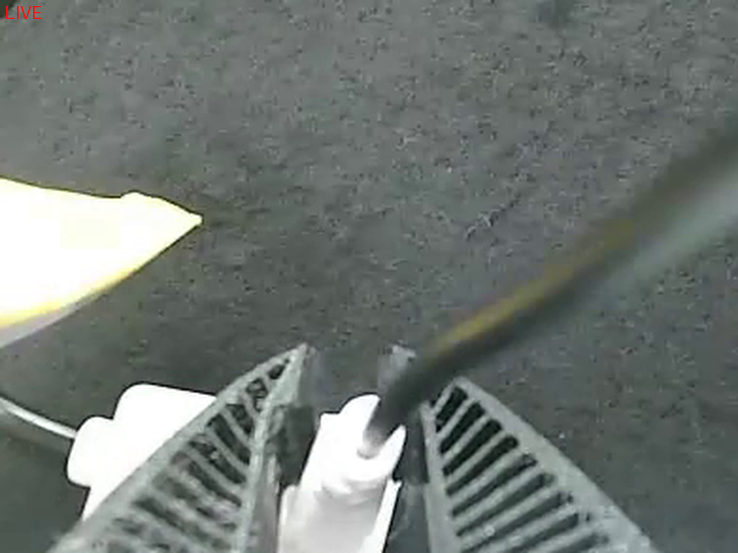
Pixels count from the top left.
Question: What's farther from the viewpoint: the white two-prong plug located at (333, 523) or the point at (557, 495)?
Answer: The white two-prong plug located at (333, 523).

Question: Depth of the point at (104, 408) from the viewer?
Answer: About 16.0 cm.

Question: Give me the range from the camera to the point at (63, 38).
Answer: About 18.1 cm.

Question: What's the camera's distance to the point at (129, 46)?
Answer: About 17.8 cm.

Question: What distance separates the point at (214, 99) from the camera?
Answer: About 17.3 cm.

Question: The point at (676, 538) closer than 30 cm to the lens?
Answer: Yes.

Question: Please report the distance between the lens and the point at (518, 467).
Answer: About 10.4 cm.

